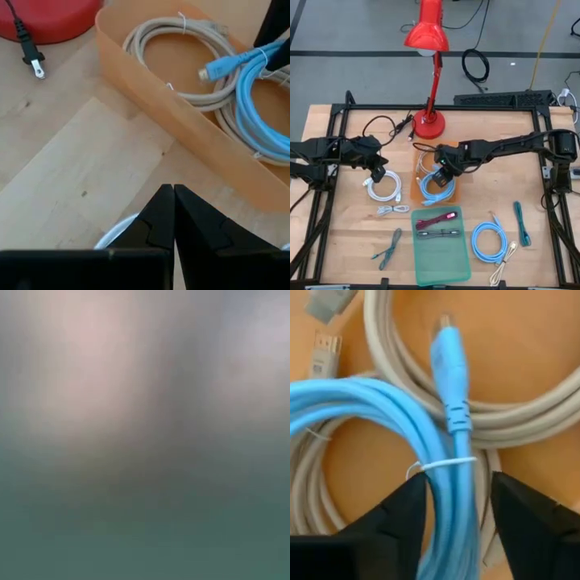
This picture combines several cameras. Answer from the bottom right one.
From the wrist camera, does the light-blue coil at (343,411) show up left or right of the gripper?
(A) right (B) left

B

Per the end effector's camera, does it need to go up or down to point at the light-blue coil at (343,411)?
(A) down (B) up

B

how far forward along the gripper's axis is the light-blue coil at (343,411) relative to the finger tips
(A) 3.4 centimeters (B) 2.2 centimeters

B

